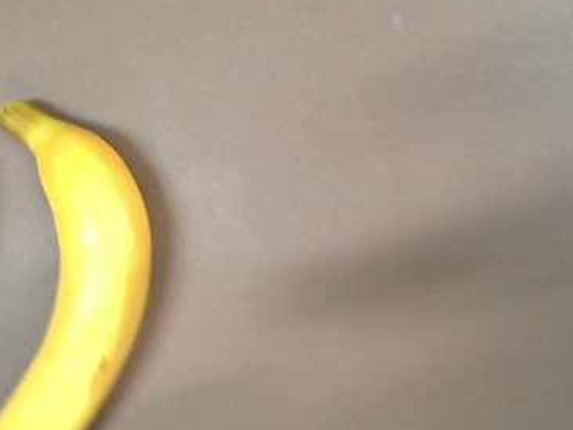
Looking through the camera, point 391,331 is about 28.8 cm away.
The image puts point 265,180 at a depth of 28.7 cm.
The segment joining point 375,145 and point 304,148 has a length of 3.3 cm.
